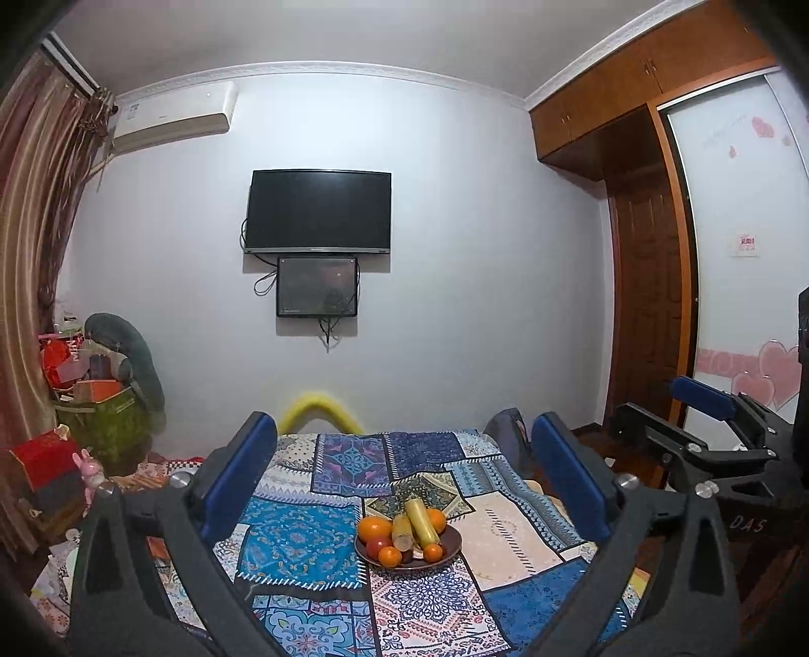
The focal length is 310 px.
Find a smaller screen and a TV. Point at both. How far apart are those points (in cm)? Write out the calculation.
Smaller screen: pixel (317, 287), depth ≈ 141.9 cm
TV: pixel (319, 211), depth ≈ 139.9 cm
Offset in the image plane ≈ 37.4 cm
Depth offset = 141.9 − 139.9 = 2.0 cm
Total distance = √(offset in the image plane² + depth offset²) = √(37.4² + 2.0²) = 37.5 cm
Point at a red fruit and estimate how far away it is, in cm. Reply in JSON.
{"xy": [378, 546], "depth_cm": 41.7}
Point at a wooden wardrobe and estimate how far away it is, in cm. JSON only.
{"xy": [653, 283], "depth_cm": 159.3}
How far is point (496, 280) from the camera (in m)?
1.75
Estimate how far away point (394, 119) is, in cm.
152.9
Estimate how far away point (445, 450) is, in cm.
82.6
